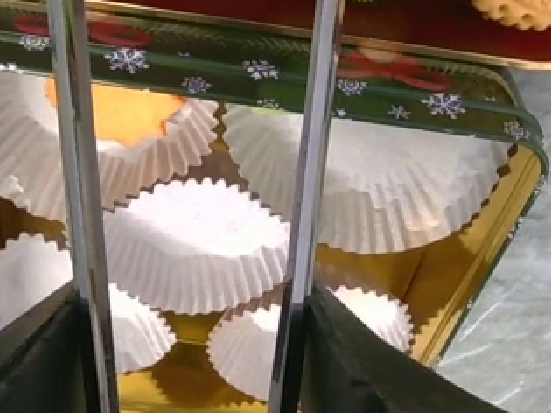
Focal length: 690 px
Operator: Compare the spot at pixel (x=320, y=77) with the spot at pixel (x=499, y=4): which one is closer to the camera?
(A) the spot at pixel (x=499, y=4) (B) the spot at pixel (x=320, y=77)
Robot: B
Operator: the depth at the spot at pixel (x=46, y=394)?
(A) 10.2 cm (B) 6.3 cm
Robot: A
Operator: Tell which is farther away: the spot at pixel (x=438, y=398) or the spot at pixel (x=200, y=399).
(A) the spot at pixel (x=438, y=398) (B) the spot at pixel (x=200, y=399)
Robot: B
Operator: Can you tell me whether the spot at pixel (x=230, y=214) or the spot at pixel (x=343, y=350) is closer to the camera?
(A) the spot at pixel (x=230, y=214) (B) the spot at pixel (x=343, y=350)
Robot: B
